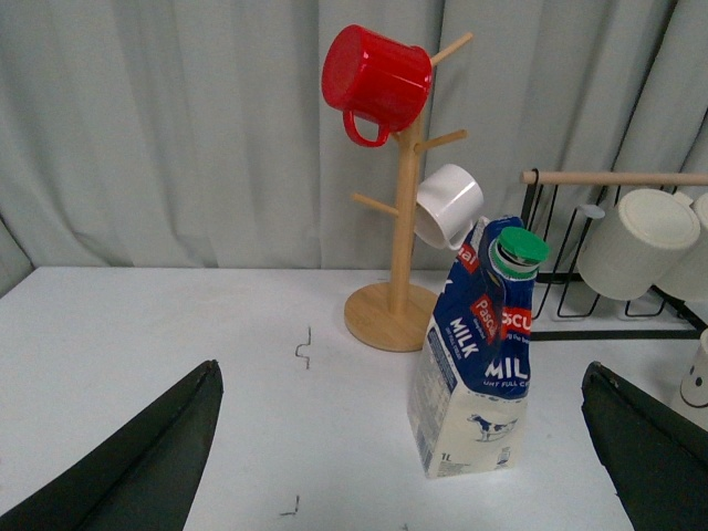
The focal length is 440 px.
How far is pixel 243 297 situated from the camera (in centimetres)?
58.1

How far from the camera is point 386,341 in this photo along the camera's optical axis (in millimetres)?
491

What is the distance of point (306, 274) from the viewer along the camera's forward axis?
62.9 cm

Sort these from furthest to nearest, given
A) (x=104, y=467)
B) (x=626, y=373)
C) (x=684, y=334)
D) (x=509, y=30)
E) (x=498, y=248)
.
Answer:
(x=684, y=334) → (x=626, y=373) → (x=509, y=30) → (x=498, y=248) → (x=104, y=467)

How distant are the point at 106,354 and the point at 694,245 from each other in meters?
0.63

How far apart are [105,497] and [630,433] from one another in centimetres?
9.1

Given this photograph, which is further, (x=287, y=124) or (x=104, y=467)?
(x=287, y=124)

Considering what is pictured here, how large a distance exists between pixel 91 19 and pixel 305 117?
8.90 inches

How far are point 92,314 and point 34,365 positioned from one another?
0.09 meters

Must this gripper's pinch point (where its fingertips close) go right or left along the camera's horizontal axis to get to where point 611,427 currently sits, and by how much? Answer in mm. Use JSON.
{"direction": "right", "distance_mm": 44}

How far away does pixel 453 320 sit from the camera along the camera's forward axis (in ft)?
1.12

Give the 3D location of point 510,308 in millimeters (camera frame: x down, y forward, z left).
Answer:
(22, 273, -97)

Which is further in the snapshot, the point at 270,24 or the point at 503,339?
the point at 270,24

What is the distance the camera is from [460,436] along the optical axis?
33.1 cm

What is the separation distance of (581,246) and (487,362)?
27.5cm

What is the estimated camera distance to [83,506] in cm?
6.0

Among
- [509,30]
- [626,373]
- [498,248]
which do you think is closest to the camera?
[498,248]

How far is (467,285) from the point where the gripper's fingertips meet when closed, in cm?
24.3

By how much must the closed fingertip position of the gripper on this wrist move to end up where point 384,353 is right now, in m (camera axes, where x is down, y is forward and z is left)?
(0.069, 0.391, -0.025)

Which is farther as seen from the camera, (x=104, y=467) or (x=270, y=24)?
(x=270, y=24)

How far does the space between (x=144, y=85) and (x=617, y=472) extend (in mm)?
532

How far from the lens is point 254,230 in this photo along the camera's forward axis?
58.2 centimetres

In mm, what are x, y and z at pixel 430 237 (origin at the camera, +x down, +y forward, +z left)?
(-40, 512, -89)

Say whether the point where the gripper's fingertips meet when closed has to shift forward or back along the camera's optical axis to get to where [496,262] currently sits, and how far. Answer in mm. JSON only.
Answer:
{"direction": "forward", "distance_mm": 173}

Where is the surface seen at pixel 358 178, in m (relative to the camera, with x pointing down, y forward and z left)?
(-0.112, 0.532, -0.006)

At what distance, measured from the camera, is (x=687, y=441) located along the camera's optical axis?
7.4cm

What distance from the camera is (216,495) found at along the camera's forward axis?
0.35 meters
